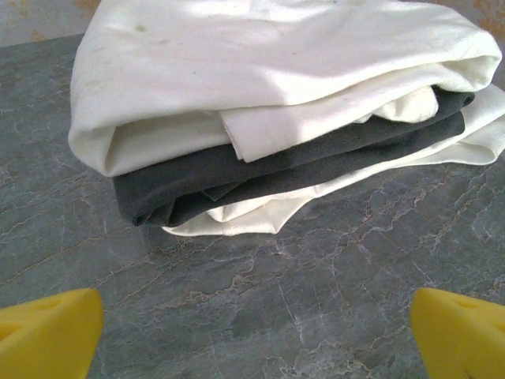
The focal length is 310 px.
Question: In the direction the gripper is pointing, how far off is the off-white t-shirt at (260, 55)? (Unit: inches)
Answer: 4.6

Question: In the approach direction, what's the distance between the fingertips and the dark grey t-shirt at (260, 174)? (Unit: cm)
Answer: 7.2

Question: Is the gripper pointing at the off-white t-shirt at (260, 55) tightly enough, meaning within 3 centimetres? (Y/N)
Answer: N.

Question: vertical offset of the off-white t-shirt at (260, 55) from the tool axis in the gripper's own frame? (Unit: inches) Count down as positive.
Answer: -2.5

